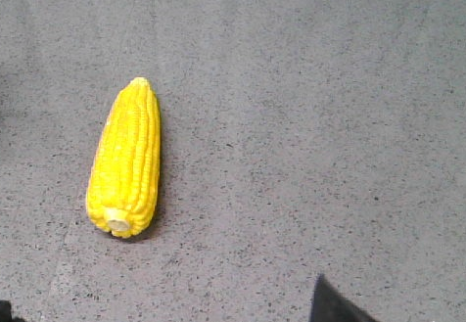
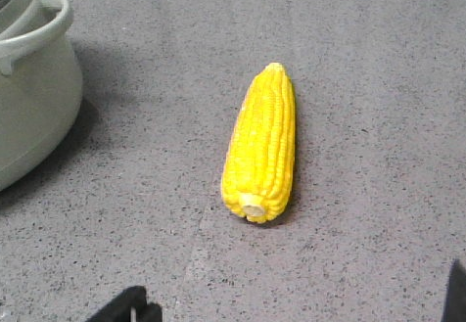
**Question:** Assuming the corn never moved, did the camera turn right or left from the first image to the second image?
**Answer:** Left

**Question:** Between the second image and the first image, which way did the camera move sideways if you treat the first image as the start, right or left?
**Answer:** Left

